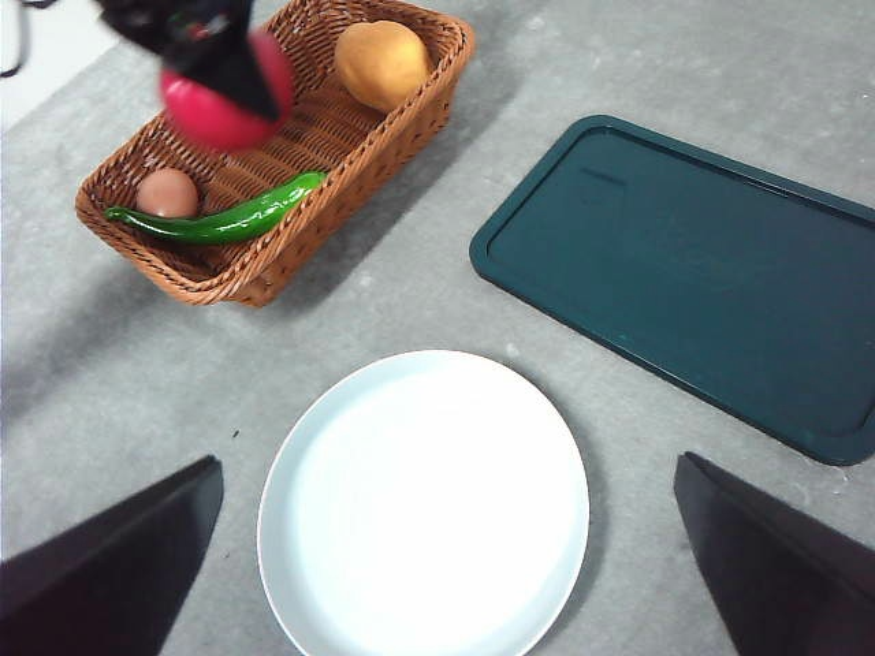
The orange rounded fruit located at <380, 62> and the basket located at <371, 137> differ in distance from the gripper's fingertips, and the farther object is the orange rounded fruit.
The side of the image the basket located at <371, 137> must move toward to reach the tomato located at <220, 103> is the left.
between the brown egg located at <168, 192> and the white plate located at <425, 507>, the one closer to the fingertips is the white plate.
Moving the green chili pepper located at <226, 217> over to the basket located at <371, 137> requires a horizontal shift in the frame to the right.
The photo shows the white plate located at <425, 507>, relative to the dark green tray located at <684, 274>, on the left.
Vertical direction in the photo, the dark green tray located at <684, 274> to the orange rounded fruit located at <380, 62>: up.
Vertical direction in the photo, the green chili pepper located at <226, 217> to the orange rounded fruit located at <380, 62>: up.
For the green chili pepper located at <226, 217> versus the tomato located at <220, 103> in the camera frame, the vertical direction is down.
